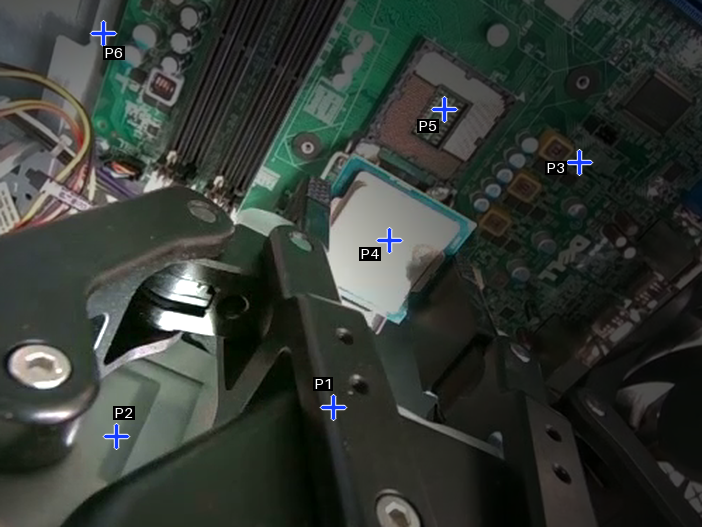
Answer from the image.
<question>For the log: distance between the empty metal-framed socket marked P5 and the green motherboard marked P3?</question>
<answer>approx. 5.8cm</answer>
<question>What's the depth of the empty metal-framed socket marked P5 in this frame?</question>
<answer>approx. 21.3cm</answer>
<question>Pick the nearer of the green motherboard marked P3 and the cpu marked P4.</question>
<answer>the cpu</answer>
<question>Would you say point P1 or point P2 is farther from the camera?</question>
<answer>point P2</answer>
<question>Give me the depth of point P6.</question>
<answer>approx. 21.2cm</answer>
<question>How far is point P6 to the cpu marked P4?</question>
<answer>approx. 14.6cm</answer>
